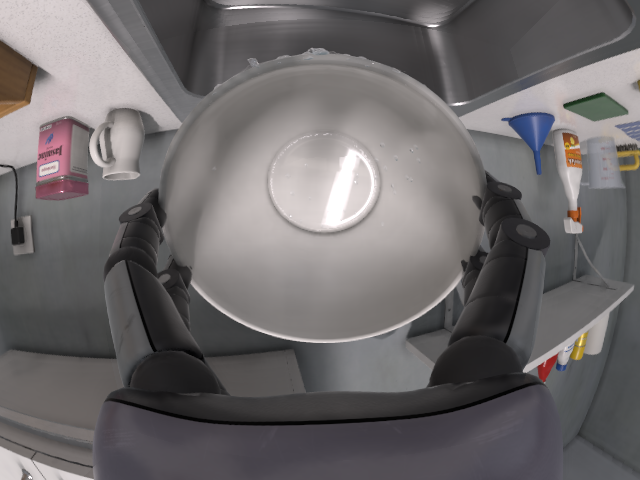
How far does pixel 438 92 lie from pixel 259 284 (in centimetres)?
46.5

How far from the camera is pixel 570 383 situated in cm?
84.8

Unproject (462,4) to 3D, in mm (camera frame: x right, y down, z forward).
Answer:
(246, -407, 320)

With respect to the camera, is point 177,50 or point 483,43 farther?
point 483,43

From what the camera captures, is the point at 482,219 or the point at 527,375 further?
the point at 482,219

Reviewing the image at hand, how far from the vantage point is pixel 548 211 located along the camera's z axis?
0.678 meters

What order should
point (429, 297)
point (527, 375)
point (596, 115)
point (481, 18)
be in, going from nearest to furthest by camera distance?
1. point (527, 375)
2. point (429, 297)
3. point (481, 18)
4. point (596, 115)

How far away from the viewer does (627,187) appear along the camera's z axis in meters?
0.858

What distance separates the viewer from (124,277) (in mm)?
62

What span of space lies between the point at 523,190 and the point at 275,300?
0.786 meters

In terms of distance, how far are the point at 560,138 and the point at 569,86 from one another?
0.293 metres

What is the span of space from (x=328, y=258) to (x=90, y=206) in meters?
0.531

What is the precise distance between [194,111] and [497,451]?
0.386 ft

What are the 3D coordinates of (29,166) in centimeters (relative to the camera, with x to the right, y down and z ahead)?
(-66.2, -16.7, 37.8)

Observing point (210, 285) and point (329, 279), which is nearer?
point (210, 285)

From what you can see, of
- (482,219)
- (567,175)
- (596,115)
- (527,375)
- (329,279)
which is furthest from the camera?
(567,175)

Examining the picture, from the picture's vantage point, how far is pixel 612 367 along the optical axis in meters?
0.911

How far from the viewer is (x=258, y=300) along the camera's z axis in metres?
0.167

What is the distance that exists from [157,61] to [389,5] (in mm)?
382

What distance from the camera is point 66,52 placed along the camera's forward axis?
0.147 m

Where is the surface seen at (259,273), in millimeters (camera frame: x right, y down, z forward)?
(-38, 21, 173)

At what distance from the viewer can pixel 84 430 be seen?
221mm

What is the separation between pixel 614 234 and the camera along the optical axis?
0.839m
